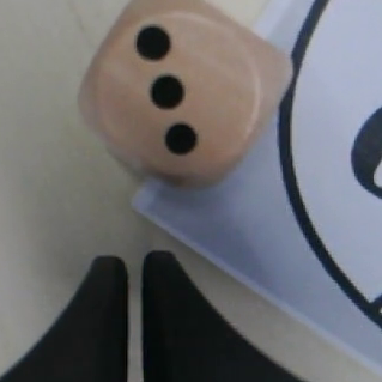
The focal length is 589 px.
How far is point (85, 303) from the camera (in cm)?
9.4
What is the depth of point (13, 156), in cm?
13.4
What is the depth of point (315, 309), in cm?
13.1
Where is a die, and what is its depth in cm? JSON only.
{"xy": [186, 82], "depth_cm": 9.6}
